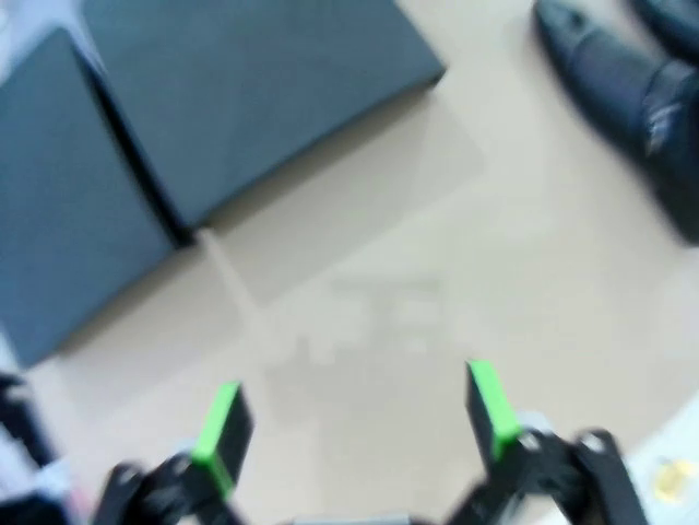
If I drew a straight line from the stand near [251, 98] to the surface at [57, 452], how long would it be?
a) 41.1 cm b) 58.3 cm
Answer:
a
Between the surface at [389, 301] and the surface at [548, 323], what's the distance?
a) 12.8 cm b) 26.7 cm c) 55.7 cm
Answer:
a
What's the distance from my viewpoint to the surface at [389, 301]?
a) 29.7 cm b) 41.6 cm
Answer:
a
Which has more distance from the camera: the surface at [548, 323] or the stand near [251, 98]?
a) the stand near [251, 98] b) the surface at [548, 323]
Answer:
b
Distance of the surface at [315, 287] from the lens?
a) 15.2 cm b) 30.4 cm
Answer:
b
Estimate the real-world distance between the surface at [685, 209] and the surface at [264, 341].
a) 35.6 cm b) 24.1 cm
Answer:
a
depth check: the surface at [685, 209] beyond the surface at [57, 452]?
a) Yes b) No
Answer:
b
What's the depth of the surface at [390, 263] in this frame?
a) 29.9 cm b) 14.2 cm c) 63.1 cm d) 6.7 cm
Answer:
a
